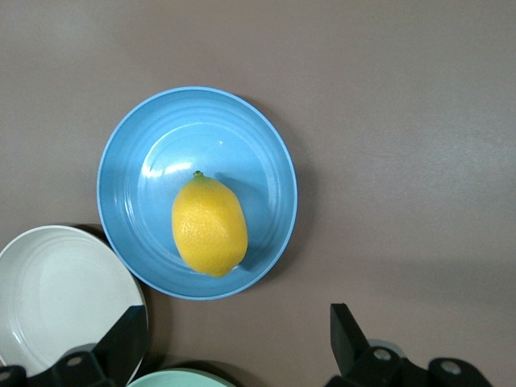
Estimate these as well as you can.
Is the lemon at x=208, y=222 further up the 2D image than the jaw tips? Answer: Yes.
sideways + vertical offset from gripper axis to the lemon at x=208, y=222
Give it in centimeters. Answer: Shift 2.9cm left and 2.8cm up.
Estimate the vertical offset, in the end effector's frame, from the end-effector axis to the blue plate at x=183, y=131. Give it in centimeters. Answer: Go 10.5cm up.
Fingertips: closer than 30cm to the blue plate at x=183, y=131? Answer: yes
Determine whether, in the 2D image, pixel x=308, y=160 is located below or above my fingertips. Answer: Pixel x=308, y=160 appears above the fingertips in the 2D image.
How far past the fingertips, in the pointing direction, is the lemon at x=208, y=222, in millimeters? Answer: 87mm from the fingertips.
